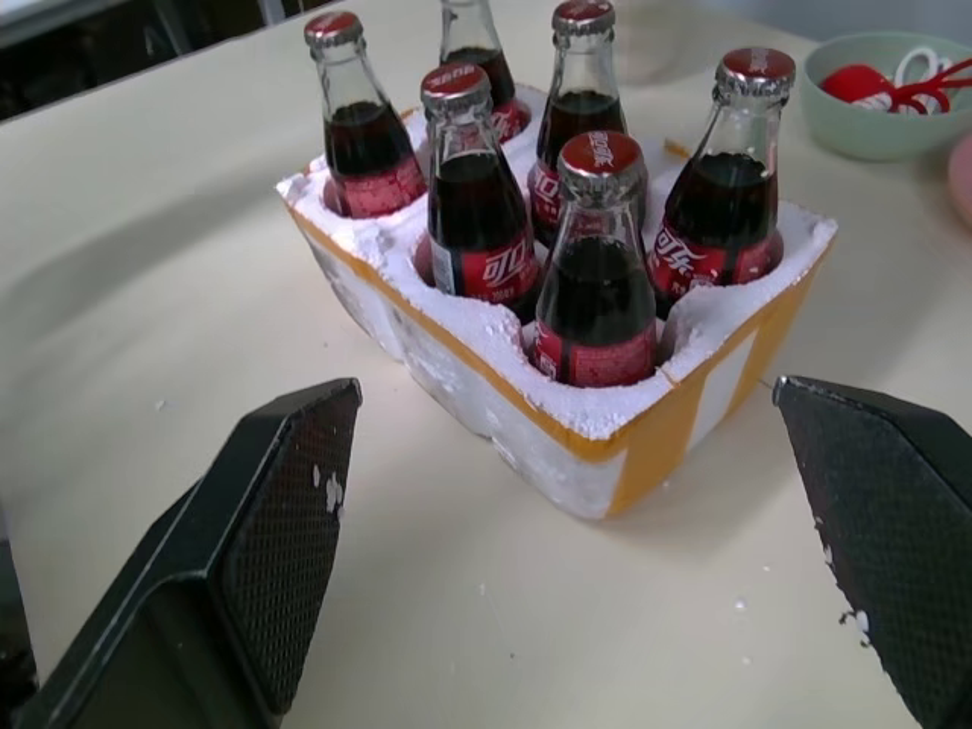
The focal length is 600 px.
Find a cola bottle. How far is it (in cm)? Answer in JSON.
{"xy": [596, 307], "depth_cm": 21.9}
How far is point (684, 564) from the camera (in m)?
0.290
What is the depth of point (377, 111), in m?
0.307
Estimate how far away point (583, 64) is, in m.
0.272
